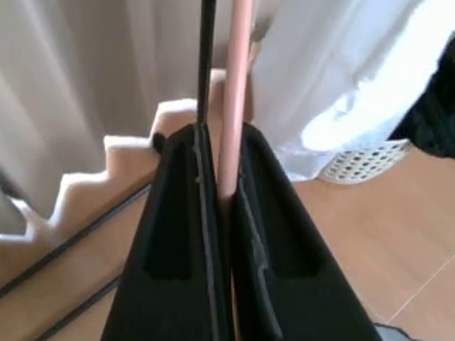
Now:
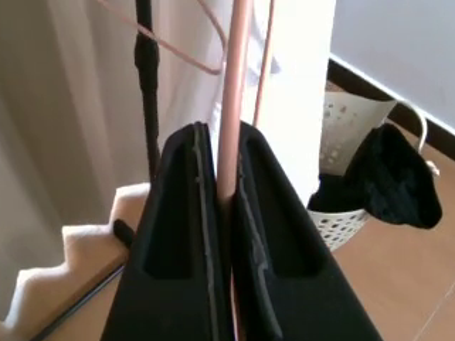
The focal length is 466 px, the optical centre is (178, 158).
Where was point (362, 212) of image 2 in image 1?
[405, 142]
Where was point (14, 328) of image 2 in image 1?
[57, 227]
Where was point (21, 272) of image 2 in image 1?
[65, 176]
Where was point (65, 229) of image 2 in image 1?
[108, 140]
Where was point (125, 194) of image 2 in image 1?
[167, 109]
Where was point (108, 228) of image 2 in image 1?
[148, 141]
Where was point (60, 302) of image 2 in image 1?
[99, 205]
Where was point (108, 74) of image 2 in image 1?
out of view
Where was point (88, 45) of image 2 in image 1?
out of view
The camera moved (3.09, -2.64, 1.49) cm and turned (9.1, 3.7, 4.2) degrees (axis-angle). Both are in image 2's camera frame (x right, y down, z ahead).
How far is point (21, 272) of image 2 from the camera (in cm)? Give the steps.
In image 1: (65, 176)
Lens distortion: small
Without the rotation = (65, 176) rotated by (-9.1, -3.7, -4.2) degrees = (34, 262)
Parallax in x = 34 - 21 = 13 px
Pixels from centre = 34 - 178 = -144 px
Depth = (focal length * move right - pixels from centre * move ahead) / parallax = (466 * 3.09 - (-144) * 1.49) / 13 = (1439.94 - (-214.56)) / 13 = 1654.5 / 13 = 127.3 cm
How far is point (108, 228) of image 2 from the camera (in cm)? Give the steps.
In image 1: (148, 141)
Lens distortion: small
Without the rotation = (148, 141) rotated by (-9.1, -3.7, -4.2) degrees = (119, 219)
Parallax in x = 119 - 108 = 11 px
Pixels from centre = 119 - 178 = -59 px
Depth = (focal length * move right - pixels from centre * move ahead) / parallax = (466 * 3.09 - (-59) * 1.49) / 11 = (1439.94 - (-87.91)) / 11 = 1527.85 / 11 = 138.9 cm
